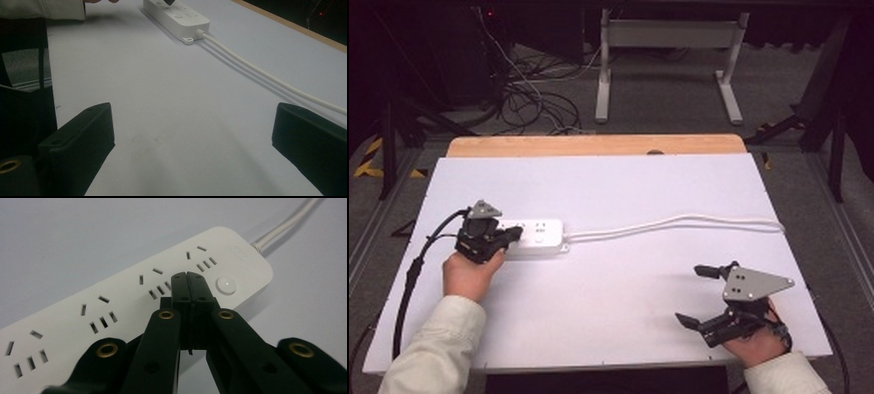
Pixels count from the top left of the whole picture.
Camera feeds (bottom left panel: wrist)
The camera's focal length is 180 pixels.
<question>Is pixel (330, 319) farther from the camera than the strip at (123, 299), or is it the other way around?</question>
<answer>Probably pixel (330, 319).</answer>
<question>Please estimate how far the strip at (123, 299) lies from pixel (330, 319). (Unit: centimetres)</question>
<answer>My estimate is 18.3 centimetres.</answer>
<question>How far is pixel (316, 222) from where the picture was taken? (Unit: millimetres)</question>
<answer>Maybe 225 millimetres.</answer>
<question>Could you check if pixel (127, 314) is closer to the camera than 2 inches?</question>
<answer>no</answer>
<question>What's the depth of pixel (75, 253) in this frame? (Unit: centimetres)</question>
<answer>About 17.2 centimetres from the camera.</answer>
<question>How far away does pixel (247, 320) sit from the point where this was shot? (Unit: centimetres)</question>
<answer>The camera is 15.4 centimetres from pixel (247, 320).</answer>
